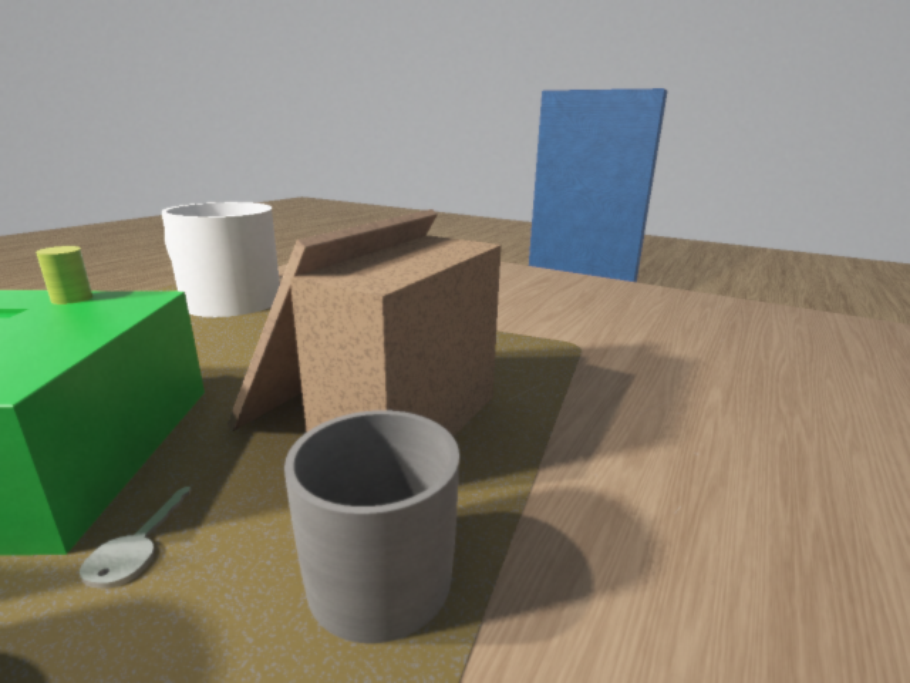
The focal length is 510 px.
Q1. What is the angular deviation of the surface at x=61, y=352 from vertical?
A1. 90 deg

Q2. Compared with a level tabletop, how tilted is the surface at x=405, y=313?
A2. 90 deg

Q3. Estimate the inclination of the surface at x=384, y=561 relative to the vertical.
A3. 1 deg

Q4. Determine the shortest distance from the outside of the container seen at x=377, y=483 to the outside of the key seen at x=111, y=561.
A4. 7 centimetres

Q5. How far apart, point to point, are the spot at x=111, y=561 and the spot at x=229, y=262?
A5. 30 centimetres

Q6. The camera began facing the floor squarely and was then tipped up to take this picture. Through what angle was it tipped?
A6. 67 deg

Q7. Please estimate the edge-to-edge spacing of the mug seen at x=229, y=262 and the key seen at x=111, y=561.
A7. 26 centimetres

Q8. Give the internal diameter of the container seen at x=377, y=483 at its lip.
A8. 5 centimetres

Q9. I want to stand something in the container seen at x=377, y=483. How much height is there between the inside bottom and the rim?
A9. 5 centimetres

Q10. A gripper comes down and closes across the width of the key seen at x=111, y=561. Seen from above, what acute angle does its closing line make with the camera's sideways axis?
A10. 8 deg

